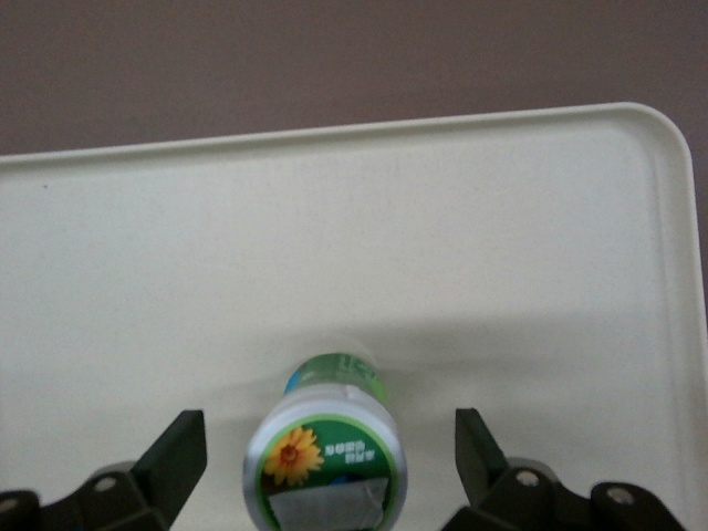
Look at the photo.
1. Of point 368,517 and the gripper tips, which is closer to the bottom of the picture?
point 368,517
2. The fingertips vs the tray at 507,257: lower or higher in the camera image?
lower
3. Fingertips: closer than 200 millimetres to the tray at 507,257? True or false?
true
